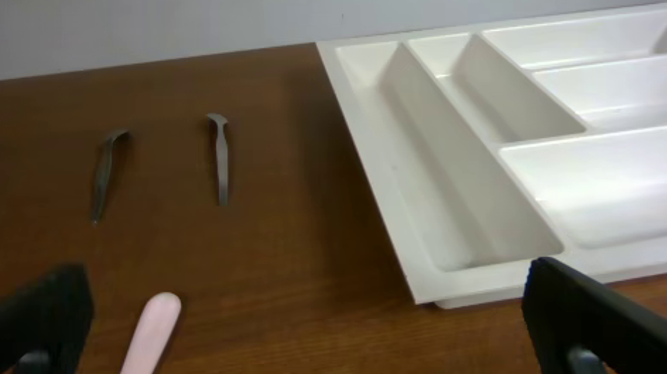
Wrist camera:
> How far off is the pink handle at 163,306 from the hand's fingertips?
0.218 m away.
> Do we move right or left to line up with the tray at 530,154?
My answer: right.
> Checking: how far is the tray at 530,154 from my camera right now?
That's 0.327 m.
